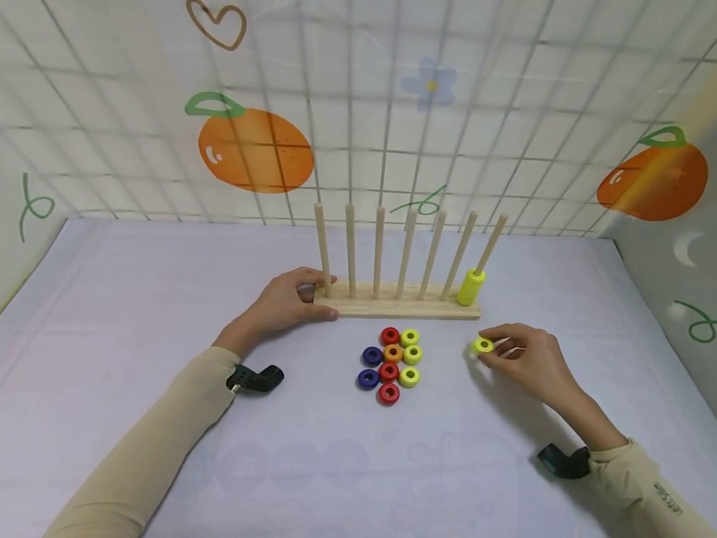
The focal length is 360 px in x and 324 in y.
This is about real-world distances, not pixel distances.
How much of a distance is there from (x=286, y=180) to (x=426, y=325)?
336mm

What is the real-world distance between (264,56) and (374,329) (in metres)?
0.413

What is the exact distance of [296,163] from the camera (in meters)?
0.555

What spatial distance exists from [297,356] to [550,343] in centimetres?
33.4

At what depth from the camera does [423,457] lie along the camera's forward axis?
42.6 cm

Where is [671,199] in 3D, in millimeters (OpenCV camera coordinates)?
(508, -126, 528)

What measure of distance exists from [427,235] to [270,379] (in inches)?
16.13

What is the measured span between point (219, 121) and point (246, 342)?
1.048ft

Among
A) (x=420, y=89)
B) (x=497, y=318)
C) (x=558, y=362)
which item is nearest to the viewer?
(x=558, y=362)

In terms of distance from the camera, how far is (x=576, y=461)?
377 millimetres

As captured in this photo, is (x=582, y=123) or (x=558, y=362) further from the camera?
(x=582, y=123)

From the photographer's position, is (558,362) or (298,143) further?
(298,143)

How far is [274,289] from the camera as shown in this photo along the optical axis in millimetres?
502

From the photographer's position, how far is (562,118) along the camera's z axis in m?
0.461

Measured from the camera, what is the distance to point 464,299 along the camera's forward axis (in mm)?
553

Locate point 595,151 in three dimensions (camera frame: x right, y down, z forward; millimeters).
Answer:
(355, -197, 500)

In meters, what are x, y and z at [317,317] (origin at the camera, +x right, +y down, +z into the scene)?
(-0.059, 0.079, 0.537)

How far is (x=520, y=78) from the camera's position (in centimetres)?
41.6

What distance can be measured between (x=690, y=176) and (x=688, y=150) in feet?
0.156

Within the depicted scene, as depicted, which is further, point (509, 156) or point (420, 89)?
point (509, 156)

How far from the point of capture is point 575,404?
0.366 meters

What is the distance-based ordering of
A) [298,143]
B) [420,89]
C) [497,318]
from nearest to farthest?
[420,89], [298,143], [497,318]

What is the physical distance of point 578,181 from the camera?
558 mm
